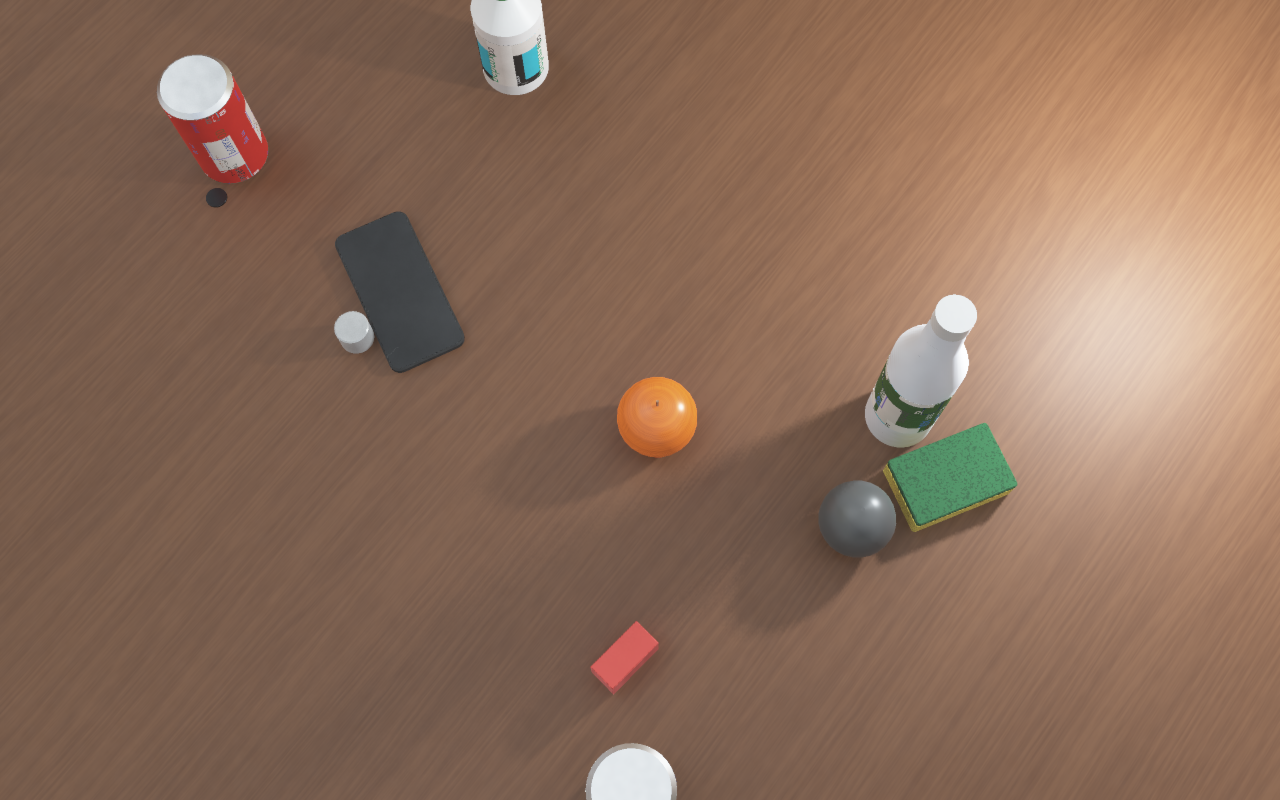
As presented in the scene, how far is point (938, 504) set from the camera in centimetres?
112.0

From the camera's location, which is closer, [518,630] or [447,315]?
[518,630]

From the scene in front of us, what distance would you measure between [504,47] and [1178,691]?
80.6 centimetres

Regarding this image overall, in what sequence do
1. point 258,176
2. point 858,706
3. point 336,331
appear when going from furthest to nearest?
point 258,176 → point 336,331 → point 858,706

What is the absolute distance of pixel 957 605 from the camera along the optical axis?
1120 millimetres

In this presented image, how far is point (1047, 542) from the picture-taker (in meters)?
1.14

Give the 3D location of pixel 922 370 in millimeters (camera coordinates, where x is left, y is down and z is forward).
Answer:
(-216, -23, 1016)

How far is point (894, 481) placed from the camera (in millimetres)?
1134

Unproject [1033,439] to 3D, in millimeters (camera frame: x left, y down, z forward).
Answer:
(-346, 35, 1167)

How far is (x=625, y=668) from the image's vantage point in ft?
3.51

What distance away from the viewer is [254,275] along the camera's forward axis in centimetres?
122.3

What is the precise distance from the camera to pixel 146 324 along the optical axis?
1207 millimetres

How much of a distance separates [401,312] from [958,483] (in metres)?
0.51

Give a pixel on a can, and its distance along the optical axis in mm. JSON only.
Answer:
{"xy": [213, 118], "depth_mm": 1148}

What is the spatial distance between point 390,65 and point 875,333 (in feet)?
1.76

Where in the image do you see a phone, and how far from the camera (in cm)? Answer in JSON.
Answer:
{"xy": [399, 292], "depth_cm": 120.7}

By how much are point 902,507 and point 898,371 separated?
0.508 ft

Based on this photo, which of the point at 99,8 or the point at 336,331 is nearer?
the point at 336,331

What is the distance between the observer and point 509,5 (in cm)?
117.7
